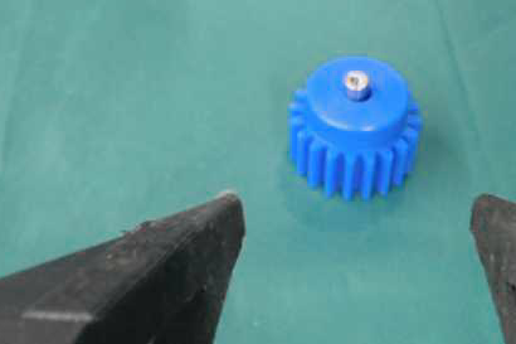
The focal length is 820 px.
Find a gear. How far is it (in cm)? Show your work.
Pixel: (355, 115)
Edges: (354, 57), (354, 193)
Size in pixels = 193 − 57 = 136 px
Actual size ≈ 6.6 cm
Distance = focal length × actual size ÷ size in pixels = 820 × 6.6 ÷ 136 = 39.8 cm
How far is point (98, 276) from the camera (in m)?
0.102
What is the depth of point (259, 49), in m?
0.460
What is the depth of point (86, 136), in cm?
40.7
